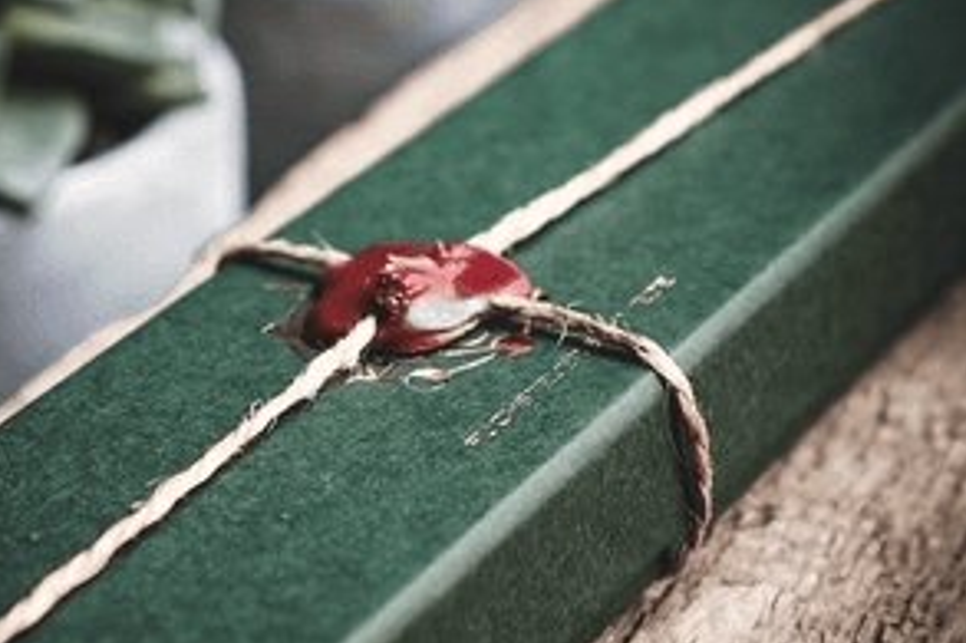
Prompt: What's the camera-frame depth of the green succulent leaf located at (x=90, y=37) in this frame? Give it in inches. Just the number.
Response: 13.9

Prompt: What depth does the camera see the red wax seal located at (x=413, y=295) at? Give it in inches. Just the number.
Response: 10.5

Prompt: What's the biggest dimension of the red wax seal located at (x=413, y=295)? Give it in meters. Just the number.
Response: 0.025

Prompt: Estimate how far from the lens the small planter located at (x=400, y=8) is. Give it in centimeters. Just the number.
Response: 40.0

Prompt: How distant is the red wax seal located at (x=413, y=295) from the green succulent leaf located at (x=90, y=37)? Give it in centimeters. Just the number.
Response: 10.2

